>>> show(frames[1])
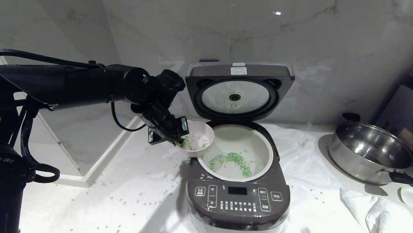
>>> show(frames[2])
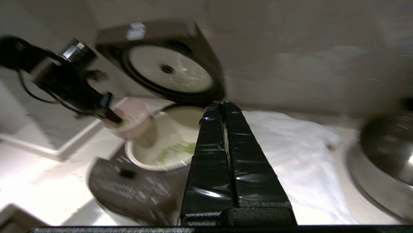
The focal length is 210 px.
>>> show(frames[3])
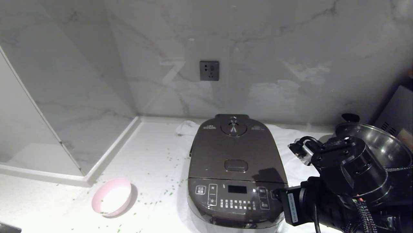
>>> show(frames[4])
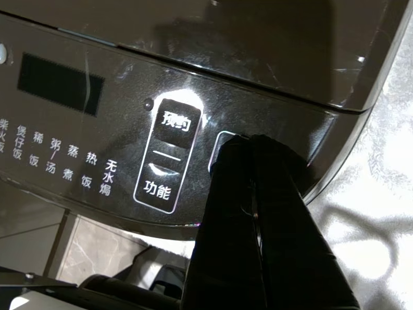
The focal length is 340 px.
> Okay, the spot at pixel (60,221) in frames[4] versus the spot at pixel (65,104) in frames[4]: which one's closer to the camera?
The spot at pixel (65,104) in frames[4], by the look of it.
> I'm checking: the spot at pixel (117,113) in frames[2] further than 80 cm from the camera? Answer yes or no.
No
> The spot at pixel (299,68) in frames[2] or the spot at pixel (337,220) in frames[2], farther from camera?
The spot at pixel (299,68) in frames[2] is deeper.
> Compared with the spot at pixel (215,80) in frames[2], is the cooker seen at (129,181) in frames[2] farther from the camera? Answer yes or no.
No
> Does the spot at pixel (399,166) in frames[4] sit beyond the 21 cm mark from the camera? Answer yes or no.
Yes
